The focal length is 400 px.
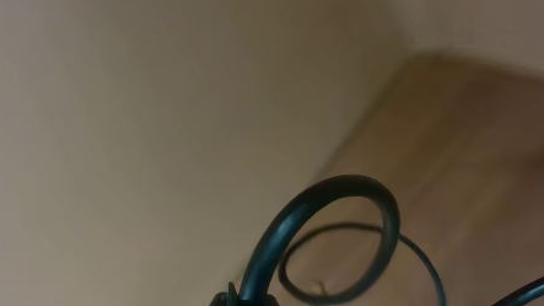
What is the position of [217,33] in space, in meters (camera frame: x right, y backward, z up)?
(-0.052, -0.381, 0.113)

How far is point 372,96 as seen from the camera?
534 millimetres

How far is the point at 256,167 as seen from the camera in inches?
18.84

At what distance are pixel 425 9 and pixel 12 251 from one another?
510 millimetres

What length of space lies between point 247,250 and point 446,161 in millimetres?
268

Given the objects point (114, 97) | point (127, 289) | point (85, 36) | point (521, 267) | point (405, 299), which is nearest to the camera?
point (85, 36)

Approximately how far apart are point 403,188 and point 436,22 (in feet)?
0.65

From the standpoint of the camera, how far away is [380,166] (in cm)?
50.8

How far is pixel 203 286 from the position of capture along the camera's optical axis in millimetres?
513

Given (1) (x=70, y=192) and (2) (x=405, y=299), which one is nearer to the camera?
(1) (x=70, y=192)

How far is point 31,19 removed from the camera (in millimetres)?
292

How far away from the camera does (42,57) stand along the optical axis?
0.31m

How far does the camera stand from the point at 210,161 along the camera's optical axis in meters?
0.44

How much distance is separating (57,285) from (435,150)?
44.5 centimetres

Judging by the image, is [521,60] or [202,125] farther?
[521,60]

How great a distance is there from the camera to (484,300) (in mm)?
377

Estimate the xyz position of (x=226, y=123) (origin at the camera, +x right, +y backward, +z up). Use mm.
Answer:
(-50, -430, 32)

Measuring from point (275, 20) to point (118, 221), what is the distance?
0.863 ft

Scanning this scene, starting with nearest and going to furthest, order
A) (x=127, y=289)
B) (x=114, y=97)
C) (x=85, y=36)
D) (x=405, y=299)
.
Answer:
(x=85, y=36), (x=114, y=97), (x=405, y=299), (x=127, y=289)

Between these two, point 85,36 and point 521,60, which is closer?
point 85,36

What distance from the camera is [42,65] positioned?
12.14 inches

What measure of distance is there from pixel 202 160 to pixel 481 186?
29.8cm

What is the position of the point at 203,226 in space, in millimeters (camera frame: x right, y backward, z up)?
(-83, -472, -89)
